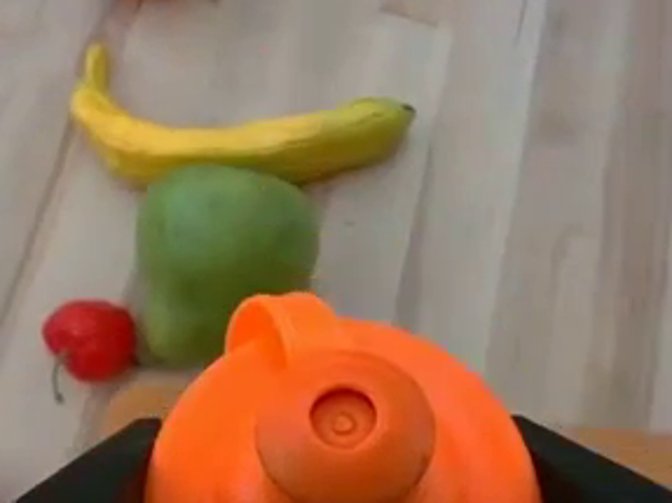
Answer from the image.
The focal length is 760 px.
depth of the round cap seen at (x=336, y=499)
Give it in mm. 70
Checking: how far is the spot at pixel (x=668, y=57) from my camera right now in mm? 432
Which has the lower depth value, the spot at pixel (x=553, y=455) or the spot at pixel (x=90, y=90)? spot at pixel (x=553, y=455)
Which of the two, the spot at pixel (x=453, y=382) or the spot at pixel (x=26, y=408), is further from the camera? spot at pixel (x=26, y=408)
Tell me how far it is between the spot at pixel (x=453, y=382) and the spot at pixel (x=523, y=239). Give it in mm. 306
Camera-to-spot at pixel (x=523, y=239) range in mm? 387
